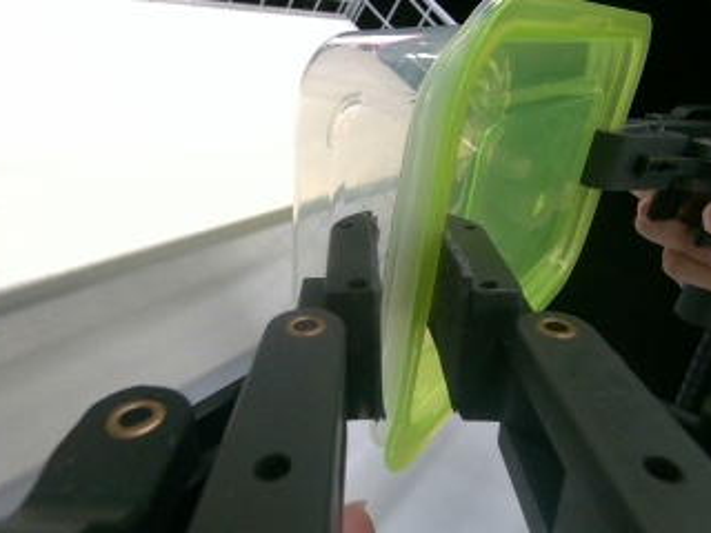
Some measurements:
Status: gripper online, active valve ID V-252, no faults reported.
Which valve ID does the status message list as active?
Valve V-252

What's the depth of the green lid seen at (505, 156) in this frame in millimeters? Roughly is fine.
approximately 179 millimeters

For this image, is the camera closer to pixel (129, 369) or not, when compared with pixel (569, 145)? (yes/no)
no

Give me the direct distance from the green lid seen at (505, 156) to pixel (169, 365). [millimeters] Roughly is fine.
approximately 278 millimeters

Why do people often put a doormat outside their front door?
It lets people wipe dirt and water off their shoes before coming inside.

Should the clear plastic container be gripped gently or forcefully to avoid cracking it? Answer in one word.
Gently

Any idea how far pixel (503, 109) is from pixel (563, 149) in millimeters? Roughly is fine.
approximately 39 millimeters

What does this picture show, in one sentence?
Black gripper jaws hold the edge of a clear plastic container with a bright green lid, while a hand holding another black device is visible on the right.

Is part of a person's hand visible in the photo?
Yes, part of a hand can be seen at the right edge.

